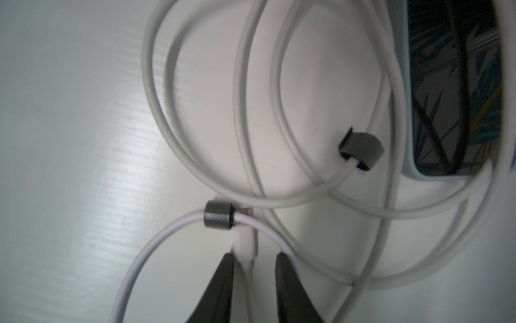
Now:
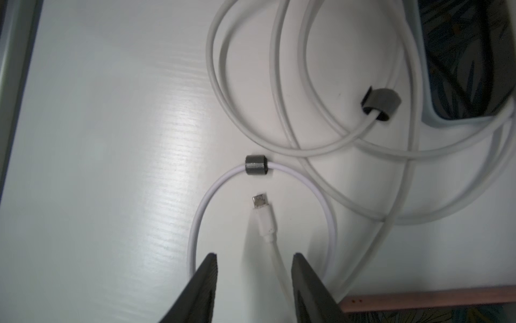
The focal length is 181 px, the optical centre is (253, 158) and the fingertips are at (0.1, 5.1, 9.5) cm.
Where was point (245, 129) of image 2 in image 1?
[195, 169]
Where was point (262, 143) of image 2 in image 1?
[216, 187]
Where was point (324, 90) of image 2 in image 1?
[298, 122]
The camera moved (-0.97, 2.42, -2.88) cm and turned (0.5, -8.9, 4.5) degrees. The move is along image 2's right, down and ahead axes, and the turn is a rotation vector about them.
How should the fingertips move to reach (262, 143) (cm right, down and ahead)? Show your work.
Match in image 1: (216, 187)
Lens distortion: small
Corrected for the turn = (216, 187) rotated by (-0.5, 8.9, -4.5) degrees = (247, 190)
Shift in y = 190 - 143 = 47 px
Pixels from centre = 190 - 158 = 32 px
Depth = (focal length × move down - pixels from centre × move ahead) / shift = (181 × 2.42 - 32 × (-2.88)) / 47 = (438.02 - (-92.16)) / 47 = 530.18 / 47 = 11.3 cm
Right of the camera = (x - centre x) × depth / focal length = (262 - 253) × 11.3 / 181 = 0.6 cm
Down from the camera = (y - centre y) × depth / focal length = (143 - 158) × 11.3 / 181 = -0.9 cm
Offset = (right, down, depth) - fingertips = (0.6, -0.9, 11.3) - (0.1, 5.1, 9.5) = (0.5, -6.0, 1.8) cm
Between the fingers? no
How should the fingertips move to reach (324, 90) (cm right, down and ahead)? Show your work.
Match in image 1: (298, 122)
Lens distortion: small, but non-square pixels can throw off triangulation
Depth ≈ 12.7 cm
Right of the camera ≈ 5.0 cm
Down from the camera ≈ -4.5 cm
Offset = (right, down, depth) - fingertips = (5.0, -4.5, 12.7) - (0.1, 5.1, 9.5) = (4.9, -9.6, 3.2) cm
Between the fingers? no
